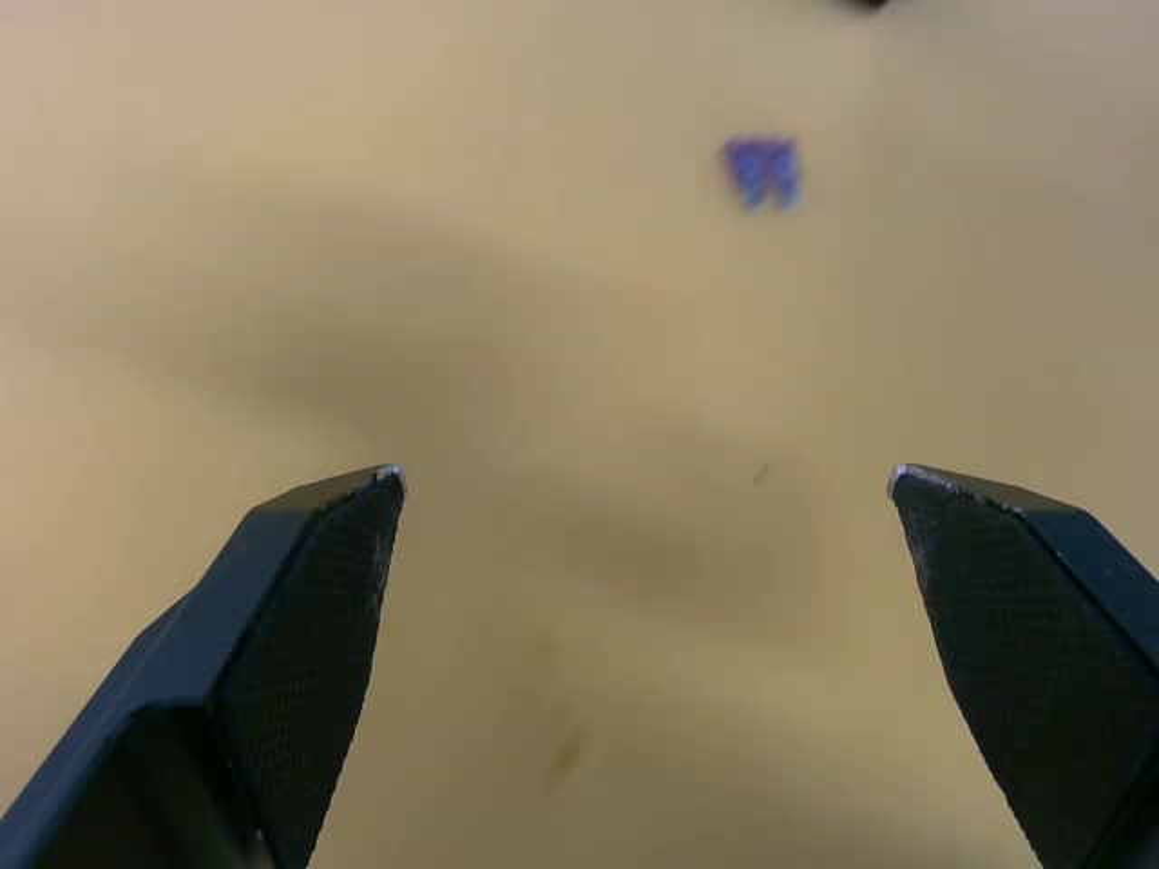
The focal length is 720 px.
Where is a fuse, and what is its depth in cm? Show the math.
Position in the image: (765, 171)
Edge pixels: (728, 173), (801, 173)
Size in the image = 801 − 728 = 73 px
Actual size ≈ 2.0 cm
Depth = focal length × actual size ÷ size in the image = 720 × 2.0 ÷ 73 = 19.7 cm
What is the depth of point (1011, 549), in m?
0.076
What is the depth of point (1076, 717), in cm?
6.5
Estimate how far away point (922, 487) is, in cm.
9.6
